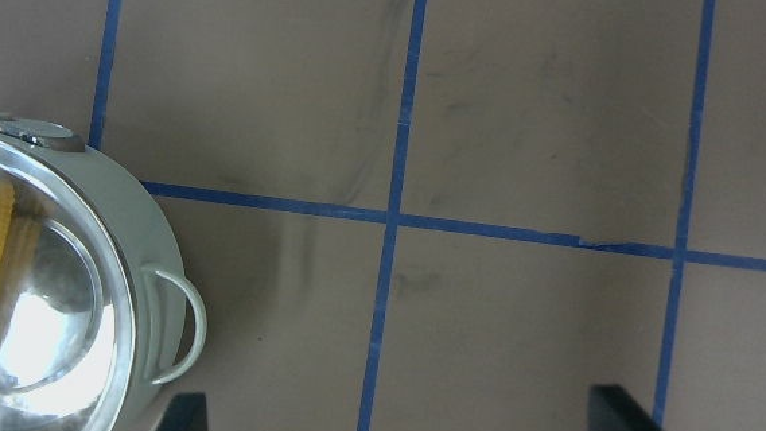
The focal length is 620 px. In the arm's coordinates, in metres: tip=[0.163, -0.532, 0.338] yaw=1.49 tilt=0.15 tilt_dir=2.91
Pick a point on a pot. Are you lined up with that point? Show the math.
Pot: at (51, 288)
Where the gripper would land: (354, 267)
Offset right in the picture ≈ -0.221 m
Offset up in the picture ≈ -0.006 m
Picture right, in the arm's axes = (cos(yaw), sin(yaw)) = (cos(1.49), sin(1.49)) = (0.081, 0.997)
Picture up, in the arm's axes = (-sin(yaw), cos(yaw)) = (-0.997, 0.081)
Move = offset right × picture right + offset up × picture up = -0.221 × (0.081, 0.997) + (-0.006) × (-0.997, 0.081) = (-0.012, -0.221) m
Goal = tip + move = (0.163, -0.532) + (-0.012, -0.221) = (0.151, -0.753) m
Length of the move = √((-0.012)² + (-0.221)²) = 0.221 m
Lined up (within 0.02 m)? 0.221 ≥ 0.02, so no
